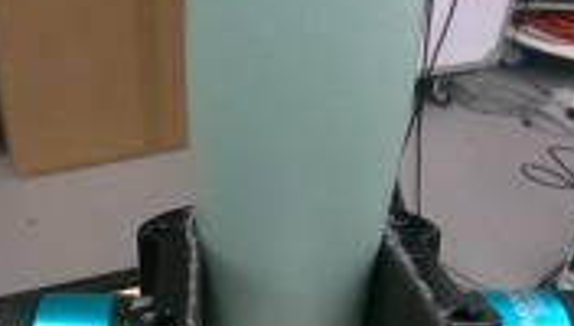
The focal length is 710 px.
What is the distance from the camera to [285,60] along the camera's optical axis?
3.00 inches

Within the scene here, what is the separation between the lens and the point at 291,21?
0.244 ft

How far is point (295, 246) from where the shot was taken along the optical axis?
8.6 centimetres

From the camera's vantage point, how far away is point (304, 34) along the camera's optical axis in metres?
0.07

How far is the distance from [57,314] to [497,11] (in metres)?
2.67

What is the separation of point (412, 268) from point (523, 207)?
2025 mm

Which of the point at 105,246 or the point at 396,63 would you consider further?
the point at 105,246

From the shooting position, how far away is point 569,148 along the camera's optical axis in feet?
7.56

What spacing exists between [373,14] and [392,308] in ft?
0.12

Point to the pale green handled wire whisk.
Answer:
[308,177]

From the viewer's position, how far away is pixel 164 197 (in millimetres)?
1873

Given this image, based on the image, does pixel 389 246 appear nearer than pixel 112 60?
Yes

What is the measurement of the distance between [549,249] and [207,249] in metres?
1.89

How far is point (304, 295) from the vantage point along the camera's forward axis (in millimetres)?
90

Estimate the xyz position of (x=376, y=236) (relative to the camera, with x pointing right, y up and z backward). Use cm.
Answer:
(1.1, -1.0, -9.2)

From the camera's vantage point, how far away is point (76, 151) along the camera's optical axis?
6.333 feet

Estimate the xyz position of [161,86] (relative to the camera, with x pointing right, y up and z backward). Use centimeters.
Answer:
(-35.1, 21.0, -197.3)

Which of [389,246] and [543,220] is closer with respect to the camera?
[389,246]
